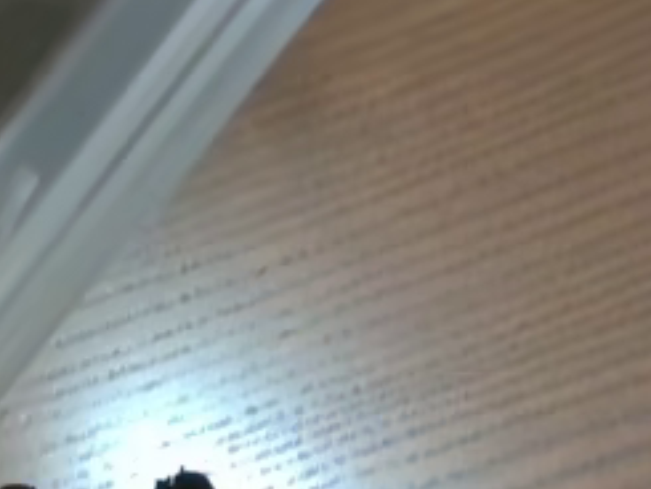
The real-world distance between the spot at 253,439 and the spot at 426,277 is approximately 4.9 centimetres.
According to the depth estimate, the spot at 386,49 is 17.6 centimetres from the camera.
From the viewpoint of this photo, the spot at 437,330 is 19.2 centimetres away.
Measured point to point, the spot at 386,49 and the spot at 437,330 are 6.0 centimetres apart.
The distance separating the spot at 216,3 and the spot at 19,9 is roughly 3.7 centimetres.
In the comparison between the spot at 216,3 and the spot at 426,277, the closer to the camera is the spot at 216,3.
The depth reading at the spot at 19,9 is 15.2 centimetres.
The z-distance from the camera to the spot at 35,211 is 16.1 centimetres.
